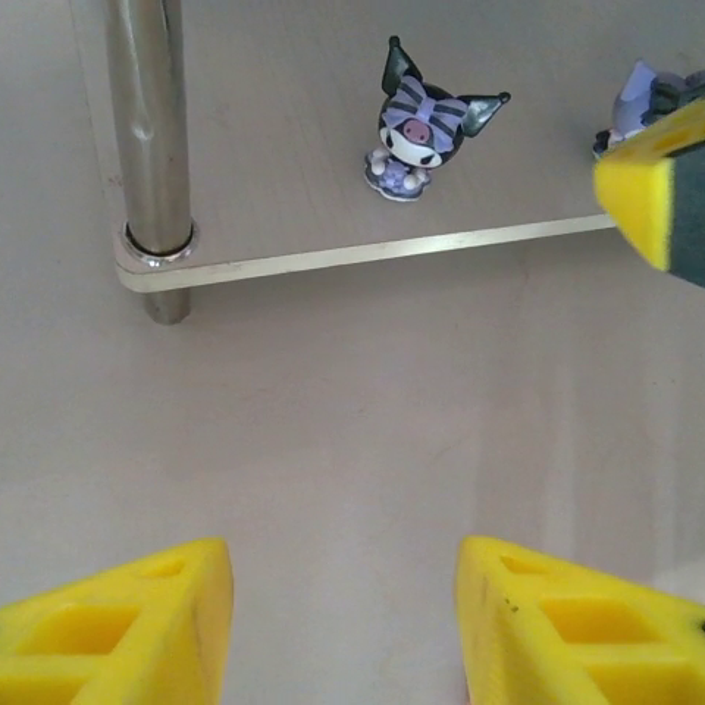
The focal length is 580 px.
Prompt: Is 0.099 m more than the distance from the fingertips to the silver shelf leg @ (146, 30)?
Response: No.

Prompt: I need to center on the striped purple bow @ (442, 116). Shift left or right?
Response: right

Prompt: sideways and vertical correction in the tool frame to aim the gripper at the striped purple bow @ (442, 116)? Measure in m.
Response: right 0.040 / up 0.057

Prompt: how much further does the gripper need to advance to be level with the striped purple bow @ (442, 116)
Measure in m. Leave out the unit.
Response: 0.178

